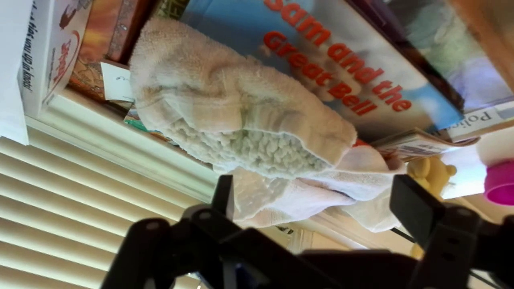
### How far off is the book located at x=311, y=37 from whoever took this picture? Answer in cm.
About 18.5 cm from the camera.

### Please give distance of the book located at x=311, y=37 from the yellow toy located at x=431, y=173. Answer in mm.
Around 248 mm.

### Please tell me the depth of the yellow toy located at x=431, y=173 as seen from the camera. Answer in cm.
34.0 cm from the camera.

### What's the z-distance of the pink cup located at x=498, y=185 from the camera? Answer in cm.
Around 32.4 cm.

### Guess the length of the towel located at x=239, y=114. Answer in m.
It's 0.153 m long.

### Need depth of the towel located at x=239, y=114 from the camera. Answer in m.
0.193 m or so.

